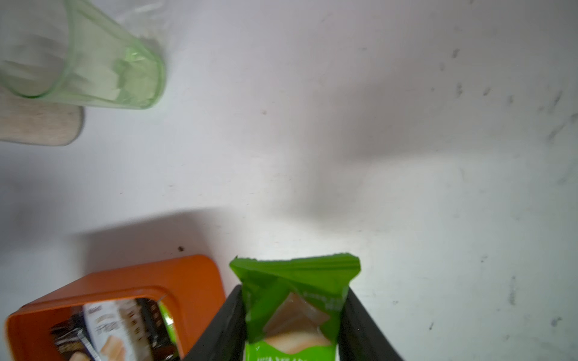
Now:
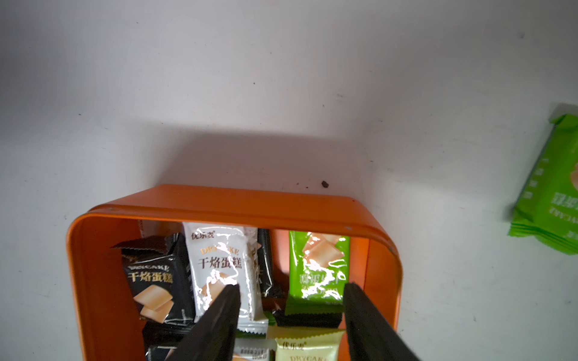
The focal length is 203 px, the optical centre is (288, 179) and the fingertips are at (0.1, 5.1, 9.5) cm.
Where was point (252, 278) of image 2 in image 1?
[129, 334]
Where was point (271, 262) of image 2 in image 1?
[152, 318]
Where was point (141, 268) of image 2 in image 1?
[62, 342]
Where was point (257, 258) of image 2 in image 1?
[139, 317]
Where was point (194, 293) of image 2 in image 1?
[97, 354]
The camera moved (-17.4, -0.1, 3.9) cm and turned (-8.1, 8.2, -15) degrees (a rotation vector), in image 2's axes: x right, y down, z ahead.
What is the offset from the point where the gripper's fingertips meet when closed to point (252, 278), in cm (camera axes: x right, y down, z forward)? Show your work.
In image 1: (129, 334)
Lens distortion: small
Corrected for the turn = (129, 334) rotated by (8.1, -8.2, 15) degrees = (58, 260)
Disparity in x = 58 - 252 = -194 px
Pixels from centre = 58 - 288 = -230 px
Depth = (focal length * move right - pixels from centre * move ahead) / disparity = (203 * (-17.4) - (-230) * 3.9) / (-194) = (-3532.2 - (-897)) / (-194) = -2635.2 / (-194) = 13.6 cm
Right of the camera ~ -2.4 cm
Down from the camera ~ 6.2 cm
Offset = (right, down, depth) - fingertips = (-2.4, 6.2, 13.6) - (0.1, 5.1, 9.5) = (-2.5, 1.1, 4.1) cm
Between the fingers? no
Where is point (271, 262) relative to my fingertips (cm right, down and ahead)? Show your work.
In image 1: (152, 318)
Lens distortion: small
Corrected for the turn = (152, 318) rotated by (8.1, -8.2, 15) degrees = (87, 249)
Disparity in x = 87 - 271 = -184 px
Pixels from centre = 87 - 288 = -201 px
Depth = (focal length * move right - pixels from centre * move ahead) / disparity = (203 * (-17.4) - (-201) * 3.9) / (-184) = (-3532.2 - (-783.9)) / (-184) = -2748.3 / (-184) = 14.9 cm
Right of the camera ~ -1.3 cm
Down from the camera ~ 5.7 cm
Offset = (right, down, depth) - fingertips = (-1.3, 5.7, 14.9) - (0.1, 5.1, 9.5) = (-1.4, 0.6, 5.4) cm
Between the fingers? no
